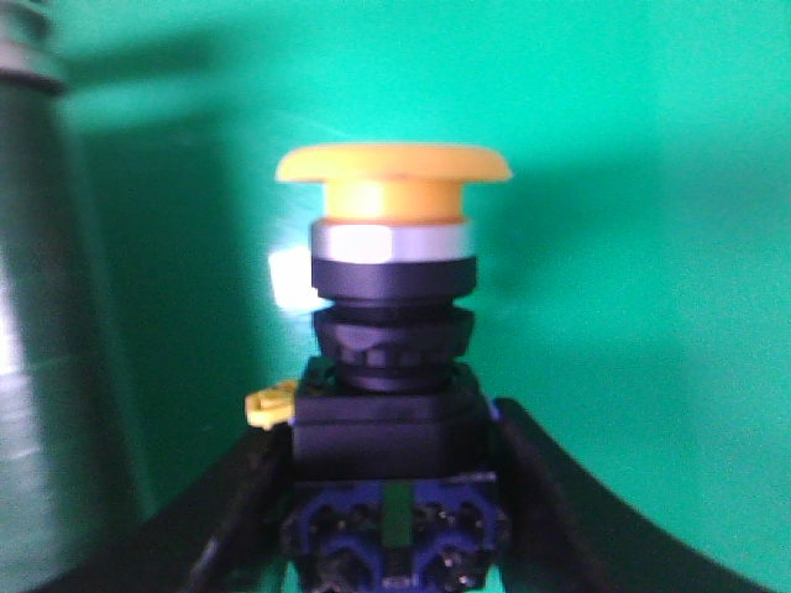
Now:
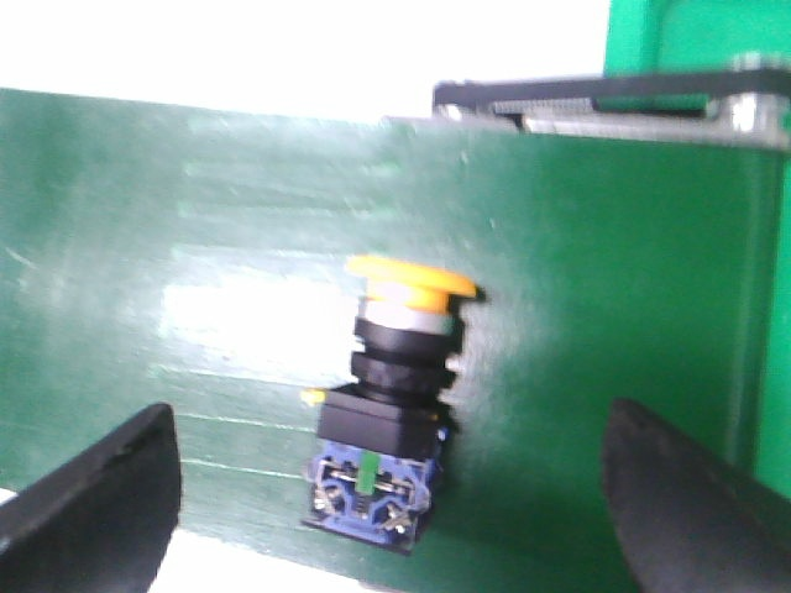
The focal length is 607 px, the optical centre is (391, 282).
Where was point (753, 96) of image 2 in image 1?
out of view
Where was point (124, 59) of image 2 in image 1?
out of view
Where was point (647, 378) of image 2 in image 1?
out of view
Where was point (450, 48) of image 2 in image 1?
out of view
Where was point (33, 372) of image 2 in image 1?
out of view
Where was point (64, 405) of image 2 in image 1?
out of view
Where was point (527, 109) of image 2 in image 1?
out of view
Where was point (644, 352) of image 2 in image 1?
out of view
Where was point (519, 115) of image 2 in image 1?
out of view
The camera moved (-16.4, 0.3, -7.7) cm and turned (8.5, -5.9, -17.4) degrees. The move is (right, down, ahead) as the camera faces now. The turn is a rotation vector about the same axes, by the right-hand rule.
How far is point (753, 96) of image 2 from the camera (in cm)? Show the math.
Same point in image 1: out of view, so can't triangulate
Depth by eye: about 19.7 cm
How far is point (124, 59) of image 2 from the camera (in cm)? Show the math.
Same point in image 1: out of view, so can't triangulate
Depth by eye: about 31.4 cm
